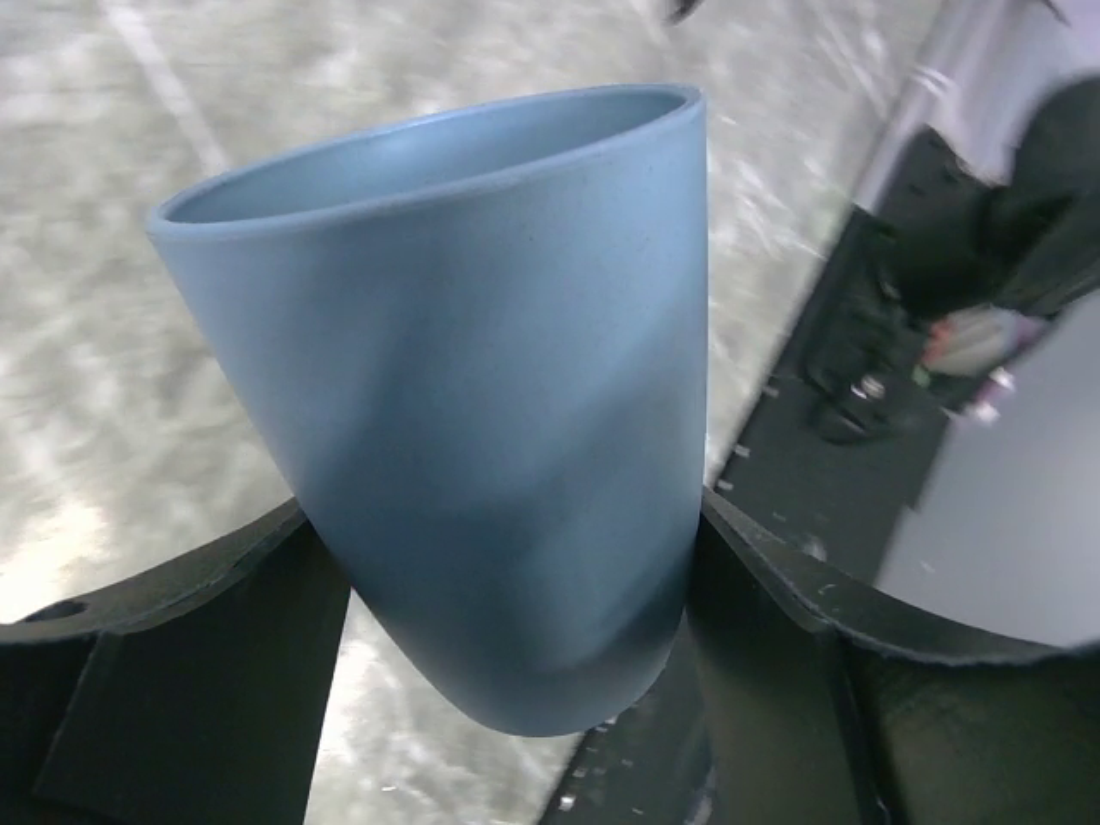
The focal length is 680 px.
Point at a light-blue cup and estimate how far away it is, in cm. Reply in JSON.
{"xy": [449, 308], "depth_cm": 6.9}
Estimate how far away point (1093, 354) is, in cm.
47.5
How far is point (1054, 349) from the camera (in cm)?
45.6
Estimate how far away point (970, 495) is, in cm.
40.3
